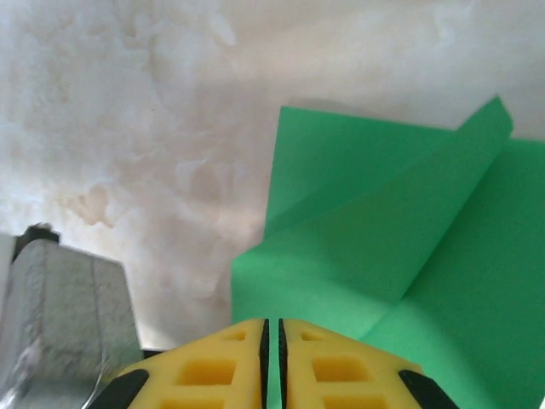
* **the paper at pixel [384, 256] z distance from camera:** 11 cm
* **the spot at pixel [235, 301] camera depth:** 15 cm
* **estimated depth of the spot at pixel [318, 287]:** 12 cm
* **measured depth of the spot at pixel [173, 100]:** 16 cm
* **distance from camera to the spot at pixel [420, 358]:** 10 cm
* **camera depth of the spot at pixel [13, 63]:** 27 cm
* **the spot at pixel [238, 72] camera range:** 13 cm
